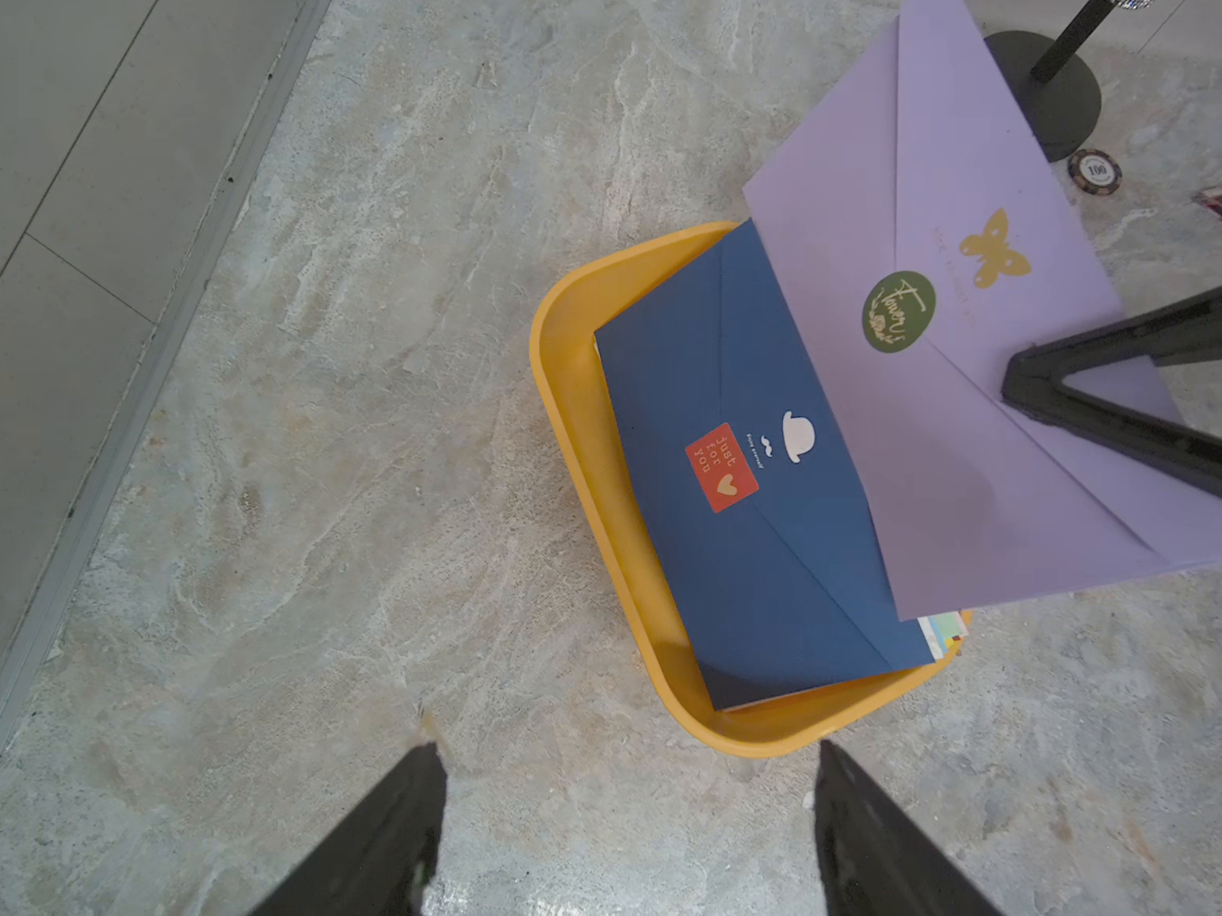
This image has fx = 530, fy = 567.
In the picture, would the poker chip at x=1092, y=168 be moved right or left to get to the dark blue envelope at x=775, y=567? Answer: left
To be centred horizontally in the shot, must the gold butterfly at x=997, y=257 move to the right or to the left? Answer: left
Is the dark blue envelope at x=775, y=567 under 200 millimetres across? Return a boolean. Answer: True
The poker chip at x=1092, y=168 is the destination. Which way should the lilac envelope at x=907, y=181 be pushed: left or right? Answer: right
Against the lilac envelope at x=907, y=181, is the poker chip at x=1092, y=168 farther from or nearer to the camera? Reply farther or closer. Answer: farther
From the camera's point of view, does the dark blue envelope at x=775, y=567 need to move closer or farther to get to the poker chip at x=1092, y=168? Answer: farther
